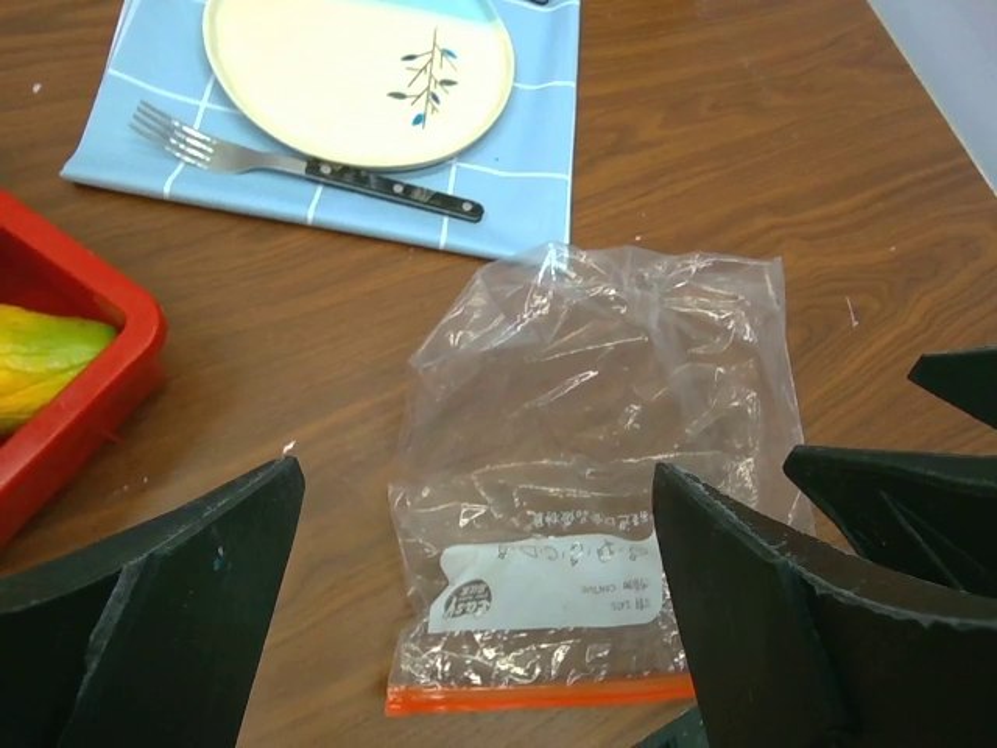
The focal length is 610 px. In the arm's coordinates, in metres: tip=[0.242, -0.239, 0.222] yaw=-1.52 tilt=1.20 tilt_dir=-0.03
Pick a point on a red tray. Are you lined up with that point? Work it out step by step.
Red tray: at (50, 273)
Where the gripper would land if lowered vertically: (412, 544)
Error right in the picture ≈ -0.180 m
Error up in the picture ≈ 0.115 m
Picture right, in the arm's axes = (cos(yaw), sin(yaw)) = (cos(-1.52), sin(-1.52)) = (0.051, -0.999)
Picture up, in the arm's axes = (-sin(yaw), cos(yaw)) = (0.999, 0.051)
Move = error right * picture right + error up * picture up = -0.180 * (0.051, -0.999) + 0.115 * (0.999, 0.051) = (0.106, 0.186) m
Goal = tip + move = (0.242, -0.239) + (0.106, 0.186) = (0.348, -0.053) m
Length of the move = sqrt(0.106^2 + 0.186^2) = 0.214 m
Lined up (within 0.02 m)? 0.214 >= 0.02, so no
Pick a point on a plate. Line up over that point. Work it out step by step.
Plate: at (368, 84)
Where the gripper would land if lowered vertically: (412, 544)
Error right in the picture ≈ -0.048 m
Error up in the picture ≈ 0.302 m
Picture right, in the arm's axes = (cos(yaw), sin(yaw)) = (cos(-1.52), sin(-1.52)) = (0.051, -0.999)
Picture up, in the arm's axes = (-sin(yaw), cos(yaw)) = (0.999, 0.051)
Move = error right * picture right + error up * picture up = -0.048 * (0.051, -0.999) + 0.302 * (0.999, 0.051) = (0.299, 0.063) m
Goal = tip + move = (0.242, -0.239) + (0.299, 0.063) = (0.541, -0.176) m
Length of the move = sqrt(0.299^2 + 0.063^2) = 0.306 m
Lined up before the move (within 0.02 m)? 0.306 >= 0.02, so no
